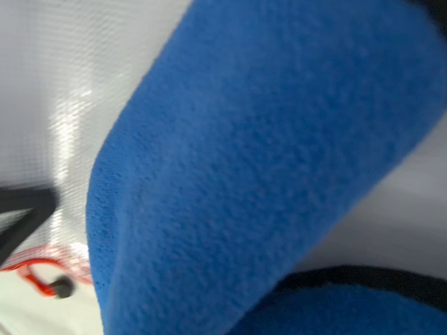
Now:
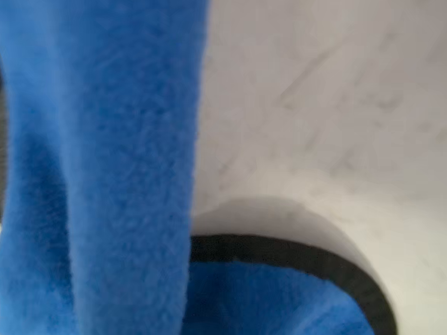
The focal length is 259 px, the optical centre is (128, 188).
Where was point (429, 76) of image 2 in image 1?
out of view
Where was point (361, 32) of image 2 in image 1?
out of view
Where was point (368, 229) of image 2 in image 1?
out of view
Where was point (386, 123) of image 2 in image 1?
out of view
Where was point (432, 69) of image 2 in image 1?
out of view
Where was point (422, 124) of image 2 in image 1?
out of view
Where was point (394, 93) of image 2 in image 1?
out of view
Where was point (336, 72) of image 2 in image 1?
out of view
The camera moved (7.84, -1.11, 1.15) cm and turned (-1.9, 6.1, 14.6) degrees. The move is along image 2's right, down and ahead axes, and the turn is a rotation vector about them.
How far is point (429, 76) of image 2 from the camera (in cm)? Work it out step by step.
Match in image 1: out of view, so can't triangulate
Estimated depth ≈ 7.1 cm
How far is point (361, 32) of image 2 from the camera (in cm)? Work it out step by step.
Match in image 1: out of view, so can't triangulate
Estimated depth ≈ 6.9 cm
